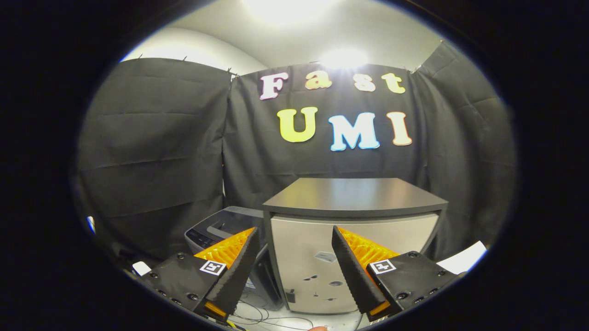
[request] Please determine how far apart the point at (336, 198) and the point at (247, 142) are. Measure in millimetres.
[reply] 1059 mm
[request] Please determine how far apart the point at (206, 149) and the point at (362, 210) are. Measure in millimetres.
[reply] 1189 mm
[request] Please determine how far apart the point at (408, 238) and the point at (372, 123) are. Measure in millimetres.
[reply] 993 mm
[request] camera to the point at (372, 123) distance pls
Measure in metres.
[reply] 0.974 m
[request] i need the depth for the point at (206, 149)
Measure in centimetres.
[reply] 103.0 cm
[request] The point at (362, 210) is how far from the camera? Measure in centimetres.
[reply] 24.9 cm
